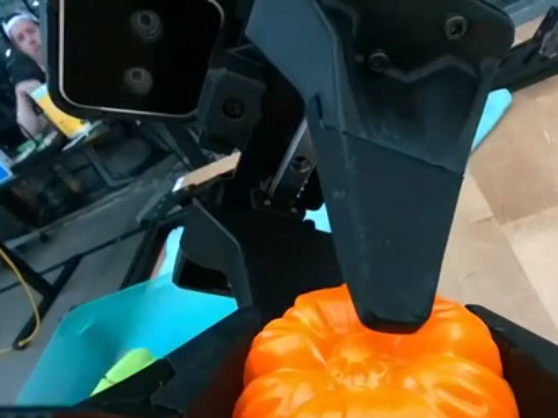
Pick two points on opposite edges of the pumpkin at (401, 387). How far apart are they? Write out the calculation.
Physical size ≈ 4.4 cm
Edge pixels: (245, 387), (509, 387)
Size in pixels = 509 - 245 = 264 px
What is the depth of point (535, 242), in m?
0.32
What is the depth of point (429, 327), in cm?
7.7
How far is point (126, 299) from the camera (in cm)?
38.8
